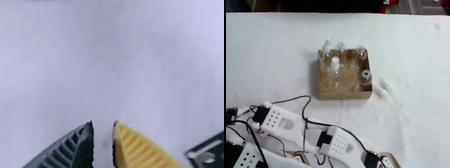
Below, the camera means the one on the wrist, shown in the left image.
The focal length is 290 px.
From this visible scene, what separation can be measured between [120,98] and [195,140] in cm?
6.8

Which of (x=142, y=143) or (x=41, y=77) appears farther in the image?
(x=41, y=77)

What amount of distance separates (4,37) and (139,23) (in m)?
0.124

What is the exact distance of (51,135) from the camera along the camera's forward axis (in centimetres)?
24.0

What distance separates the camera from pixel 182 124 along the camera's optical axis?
237 millimetres

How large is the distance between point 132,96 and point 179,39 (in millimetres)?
67

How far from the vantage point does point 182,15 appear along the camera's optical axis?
0.856 feet

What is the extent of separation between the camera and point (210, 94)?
242 mm

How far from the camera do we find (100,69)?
0.253 meters

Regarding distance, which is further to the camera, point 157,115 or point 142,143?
point 157,115

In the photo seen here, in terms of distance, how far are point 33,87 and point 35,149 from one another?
0.052 m

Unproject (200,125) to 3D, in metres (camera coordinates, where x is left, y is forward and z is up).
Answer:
(-0.071, 0.236, -0.034)

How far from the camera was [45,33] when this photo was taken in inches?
10.42

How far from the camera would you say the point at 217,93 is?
9.51 inches

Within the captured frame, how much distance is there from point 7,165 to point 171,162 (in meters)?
0.174

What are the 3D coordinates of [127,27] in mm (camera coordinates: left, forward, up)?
(-14, 261, 51)

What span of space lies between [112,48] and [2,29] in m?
0.105

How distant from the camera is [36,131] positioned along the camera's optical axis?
242mm

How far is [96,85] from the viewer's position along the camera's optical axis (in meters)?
0.250

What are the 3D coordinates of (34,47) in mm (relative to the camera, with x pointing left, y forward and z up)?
(70, 262, 33)
